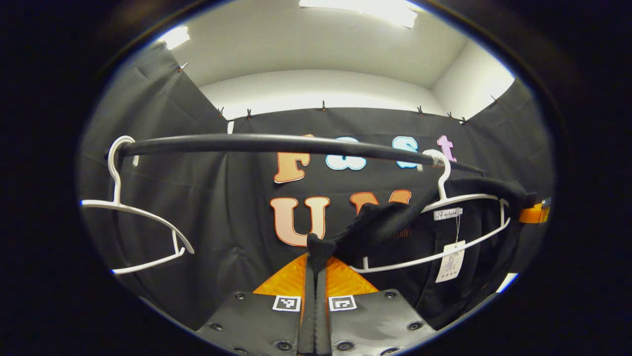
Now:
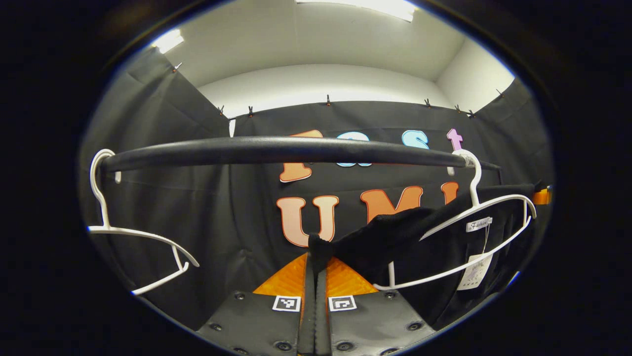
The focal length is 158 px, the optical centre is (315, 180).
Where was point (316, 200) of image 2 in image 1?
[308, 201]
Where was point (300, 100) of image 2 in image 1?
[297, 105]
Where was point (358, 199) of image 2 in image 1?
[348, 200]
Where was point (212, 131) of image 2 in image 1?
[212, 131]
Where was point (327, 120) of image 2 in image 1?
[322, 125]
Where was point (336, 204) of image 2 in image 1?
[327, 205]
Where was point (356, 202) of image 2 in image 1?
[346, 204]
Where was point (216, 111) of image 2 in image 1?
[216, 113]
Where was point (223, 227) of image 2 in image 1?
[218, 224]
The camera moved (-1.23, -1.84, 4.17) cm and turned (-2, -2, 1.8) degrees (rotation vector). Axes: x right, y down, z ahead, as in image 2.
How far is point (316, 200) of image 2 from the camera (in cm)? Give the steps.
Match in image 1: (308, 201)
Lens distortion: small
Corrected for the turn = (308, 201) rotated by (2, 2, -1.8) degrees = (314, 196)
Parallax in y = 196 - 200 = -4 px, too small to triangulate
Estimated depth: about 77.5 cm
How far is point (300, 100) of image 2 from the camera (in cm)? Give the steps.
Match in image 1: (297, 105)
Lens distortion: too large to triangulate
Estimated depth: about 114.4 cm
